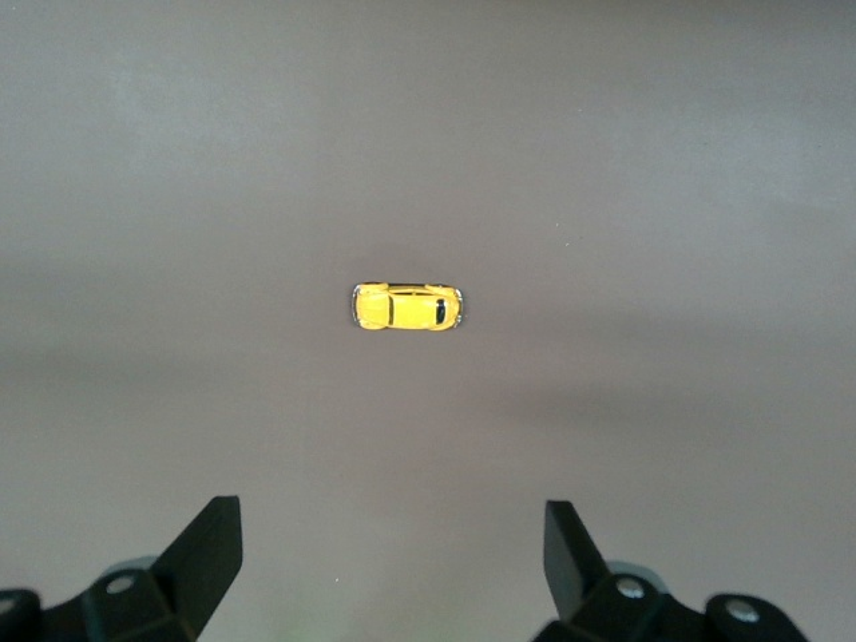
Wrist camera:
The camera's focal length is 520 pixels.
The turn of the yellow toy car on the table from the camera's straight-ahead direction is 90 degrees.
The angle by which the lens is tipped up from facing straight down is 13 degrees.
